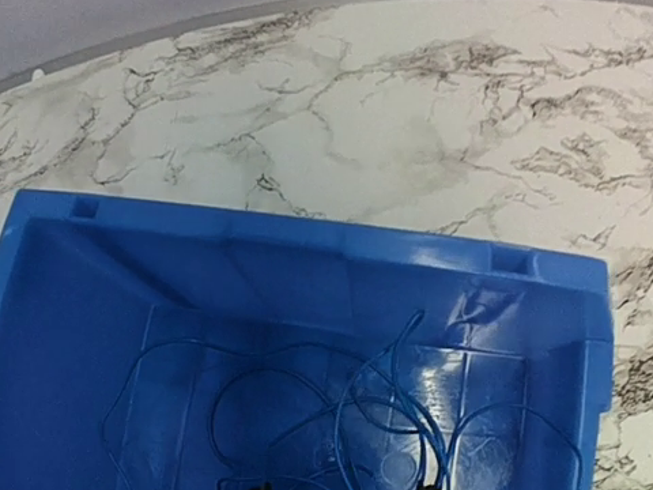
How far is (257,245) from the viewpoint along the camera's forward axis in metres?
0.13

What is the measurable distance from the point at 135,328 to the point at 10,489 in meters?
0.11

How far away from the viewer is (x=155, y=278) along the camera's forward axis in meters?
0.19

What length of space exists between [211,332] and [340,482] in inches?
3.96

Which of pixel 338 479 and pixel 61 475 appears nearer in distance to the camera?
pixel 61 475

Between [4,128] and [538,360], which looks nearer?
[538,360]

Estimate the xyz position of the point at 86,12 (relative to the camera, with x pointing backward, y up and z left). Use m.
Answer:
(-0.308, 0.190, 0.195)

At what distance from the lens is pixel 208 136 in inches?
11.09

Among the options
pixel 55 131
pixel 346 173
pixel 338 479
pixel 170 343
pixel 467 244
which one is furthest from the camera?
pixel 55 131

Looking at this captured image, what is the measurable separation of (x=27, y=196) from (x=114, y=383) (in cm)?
10.6

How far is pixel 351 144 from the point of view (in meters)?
0.27

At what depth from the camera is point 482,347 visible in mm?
206

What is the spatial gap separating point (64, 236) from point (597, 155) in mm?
297

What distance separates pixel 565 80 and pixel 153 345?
1.033ft

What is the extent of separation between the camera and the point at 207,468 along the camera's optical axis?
0.21 m

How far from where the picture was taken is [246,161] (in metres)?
0.27

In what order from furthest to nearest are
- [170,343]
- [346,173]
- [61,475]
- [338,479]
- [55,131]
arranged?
[55,131] > [346,173] > [170,343] > [338,479] > [61,475]

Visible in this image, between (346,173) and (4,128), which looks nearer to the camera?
(346,173)

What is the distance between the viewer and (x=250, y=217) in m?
0.13

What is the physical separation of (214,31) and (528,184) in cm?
24.9

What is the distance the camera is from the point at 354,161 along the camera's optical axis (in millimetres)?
267

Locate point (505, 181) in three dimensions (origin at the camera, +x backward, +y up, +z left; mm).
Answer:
(-255, 38, -105)

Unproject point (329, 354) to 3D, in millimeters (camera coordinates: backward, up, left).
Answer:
(-223, -54, -2)
